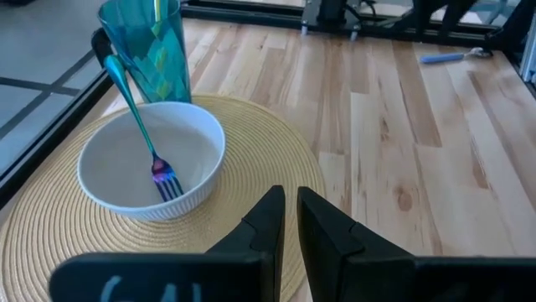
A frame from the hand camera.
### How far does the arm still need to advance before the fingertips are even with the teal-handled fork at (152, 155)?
Approximately 0.211 m

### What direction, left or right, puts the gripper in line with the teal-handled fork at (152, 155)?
Left

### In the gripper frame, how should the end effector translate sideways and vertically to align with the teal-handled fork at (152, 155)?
Left: 0.153 m; down: 0.059 m

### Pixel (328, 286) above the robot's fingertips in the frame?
No

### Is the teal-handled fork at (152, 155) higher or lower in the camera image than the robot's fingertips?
Higher

